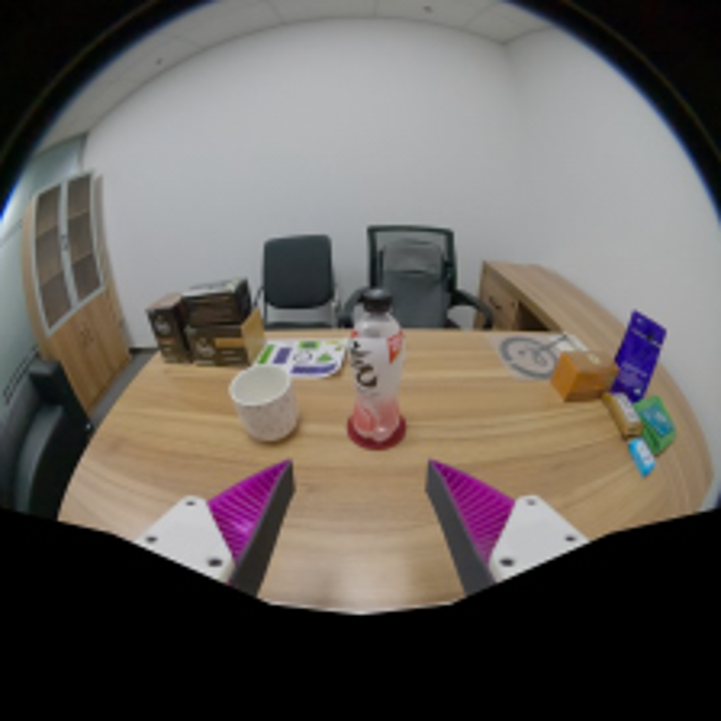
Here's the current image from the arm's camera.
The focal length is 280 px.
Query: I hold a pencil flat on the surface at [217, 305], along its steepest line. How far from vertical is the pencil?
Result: Approx. 1°
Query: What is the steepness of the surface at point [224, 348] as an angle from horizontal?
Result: Approx. 88°
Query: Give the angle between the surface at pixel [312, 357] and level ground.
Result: Approx. 4°
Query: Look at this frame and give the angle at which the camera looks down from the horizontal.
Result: Approx. 35°
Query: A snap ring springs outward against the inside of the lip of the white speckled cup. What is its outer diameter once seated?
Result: Approx. 8.3 centimeters
